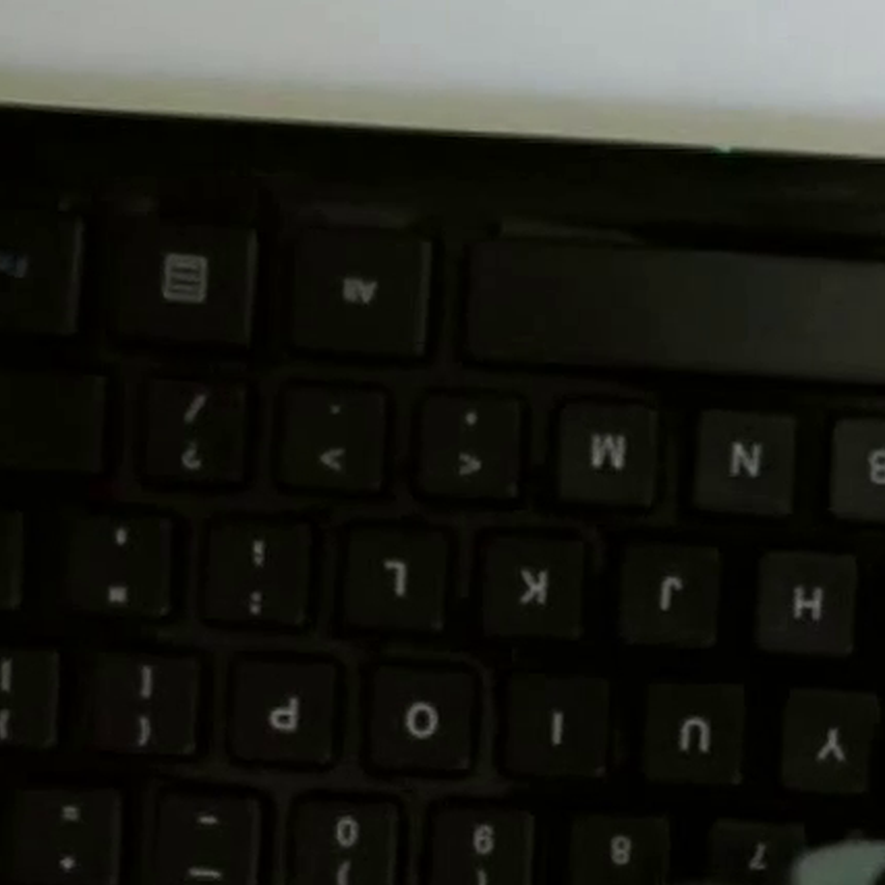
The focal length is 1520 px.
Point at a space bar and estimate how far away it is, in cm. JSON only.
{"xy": [575, 307], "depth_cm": 20.7}
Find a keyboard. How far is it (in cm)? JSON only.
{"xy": [123, 566], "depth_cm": 20.8}
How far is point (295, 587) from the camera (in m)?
0.21
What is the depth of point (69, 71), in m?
0.22
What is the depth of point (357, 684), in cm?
21.0
